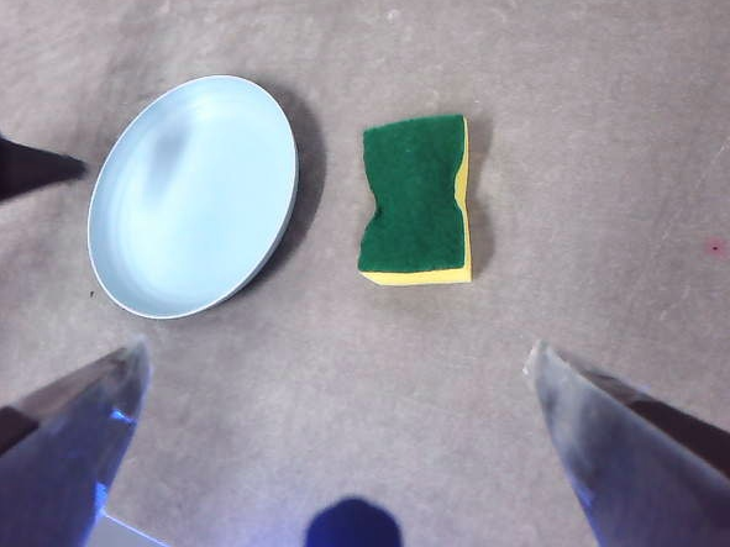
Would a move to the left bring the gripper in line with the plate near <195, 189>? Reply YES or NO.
YES
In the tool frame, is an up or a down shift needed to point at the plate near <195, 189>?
down
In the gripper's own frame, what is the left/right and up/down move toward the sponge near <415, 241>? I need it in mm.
right: 43 millimetres / down: 44 millimetres
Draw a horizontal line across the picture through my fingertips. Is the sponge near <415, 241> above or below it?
above
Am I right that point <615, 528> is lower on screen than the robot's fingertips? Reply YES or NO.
YES
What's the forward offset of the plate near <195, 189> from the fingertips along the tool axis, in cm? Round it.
about 33 centimetres
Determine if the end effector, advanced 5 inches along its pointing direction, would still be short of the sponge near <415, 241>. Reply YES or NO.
YES
